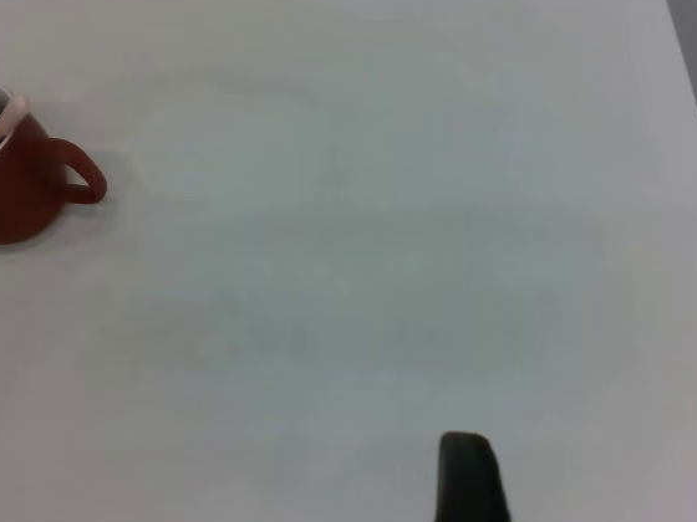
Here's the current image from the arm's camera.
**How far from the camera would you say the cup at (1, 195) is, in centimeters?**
The cup at (1, 195) is at a depth of 51.0 cm.

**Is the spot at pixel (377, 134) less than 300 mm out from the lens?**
no

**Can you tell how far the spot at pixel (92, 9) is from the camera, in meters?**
The spot at pixel (92, 9) is at a depth of 0.683 m.

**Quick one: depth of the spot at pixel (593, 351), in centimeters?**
The spot at pixel (593, 351) lies at roughly 52.1 cm from the camera.

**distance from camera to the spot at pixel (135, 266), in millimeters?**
The depth of the spot at pixel (135, 266) is 553 mm.

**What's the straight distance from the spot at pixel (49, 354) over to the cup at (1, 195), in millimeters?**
Between the spot at pixel (49, 354) and the cup at (1, 195), the distance is 112 mm.

